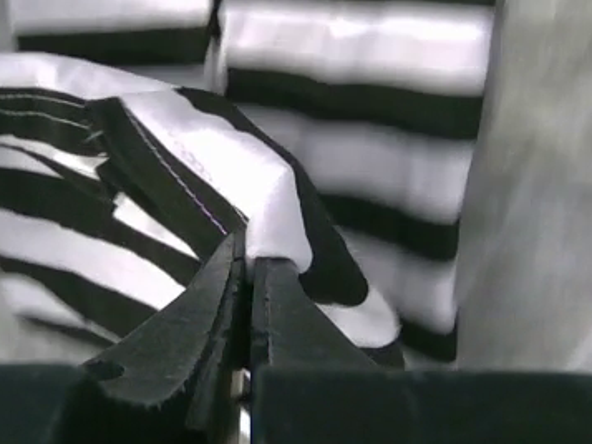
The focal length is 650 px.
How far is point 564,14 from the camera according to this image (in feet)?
0.579

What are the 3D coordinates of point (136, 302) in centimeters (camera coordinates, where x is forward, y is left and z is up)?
(26.6, 6.5, -3.2)

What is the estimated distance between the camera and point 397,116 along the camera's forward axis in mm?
209

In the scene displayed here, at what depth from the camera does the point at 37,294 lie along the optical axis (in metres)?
0.302

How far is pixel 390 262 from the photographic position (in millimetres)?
222

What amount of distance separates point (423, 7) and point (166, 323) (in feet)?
0.457

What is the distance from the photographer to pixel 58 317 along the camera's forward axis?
30.3 cm

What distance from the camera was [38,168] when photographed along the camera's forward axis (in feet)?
0.800

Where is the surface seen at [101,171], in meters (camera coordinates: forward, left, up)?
(0.221, 0.067, 0.017)

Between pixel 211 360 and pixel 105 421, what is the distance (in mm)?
41

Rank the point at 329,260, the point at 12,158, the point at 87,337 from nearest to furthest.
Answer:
the point at 329,260, the point at 12,158, the point at 87,337

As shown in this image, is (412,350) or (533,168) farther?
(412,350)

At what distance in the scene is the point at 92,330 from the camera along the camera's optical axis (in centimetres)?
29.4

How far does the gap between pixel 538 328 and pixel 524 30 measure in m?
0.094

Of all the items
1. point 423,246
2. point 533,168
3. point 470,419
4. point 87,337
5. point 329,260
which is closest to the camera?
point 470,419

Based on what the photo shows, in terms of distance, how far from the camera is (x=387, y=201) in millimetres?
218

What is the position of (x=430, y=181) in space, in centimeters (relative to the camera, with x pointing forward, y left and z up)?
(21.0, -4.3, 1.3)

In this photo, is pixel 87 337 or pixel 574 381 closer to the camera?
pixel 574 381

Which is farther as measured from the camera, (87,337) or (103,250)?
(87,337)

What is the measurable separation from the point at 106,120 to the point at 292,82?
63 mm

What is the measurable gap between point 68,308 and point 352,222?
146 mm

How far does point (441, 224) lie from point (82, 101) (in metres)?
0.122

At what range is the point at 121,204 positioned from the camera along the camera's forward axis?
0.763 feet
